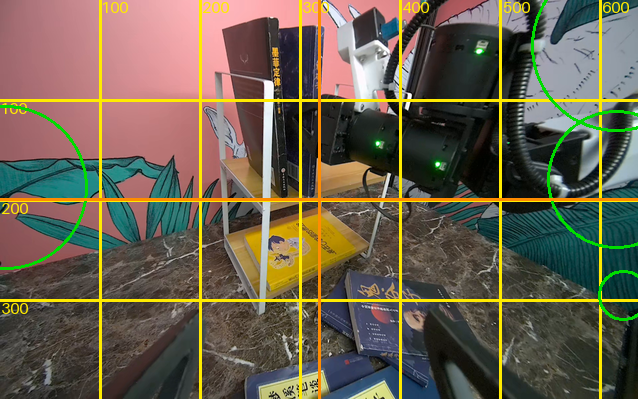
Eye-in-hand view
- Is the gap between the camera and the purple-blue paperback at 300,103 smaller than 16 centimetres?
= No.
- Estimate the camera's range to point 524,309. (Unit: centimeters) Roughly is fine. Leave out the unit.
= 47
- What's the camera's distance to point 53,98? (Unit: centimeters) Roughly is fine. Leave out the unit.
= 39
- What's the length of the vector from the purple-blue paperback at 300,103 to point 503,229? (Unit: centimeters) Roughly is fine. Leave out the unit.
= 79
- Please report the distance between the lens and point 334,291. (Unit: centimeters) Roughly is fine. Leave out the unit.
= 45
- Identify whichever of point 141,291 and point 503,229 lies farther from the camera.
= point 503,229
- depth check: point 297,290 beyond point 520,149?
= Yes.
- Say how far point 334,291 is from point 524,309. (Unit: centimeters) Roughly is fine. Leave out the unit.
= 40
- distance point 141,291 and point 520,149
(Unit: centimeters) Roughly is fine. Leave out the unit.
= 58
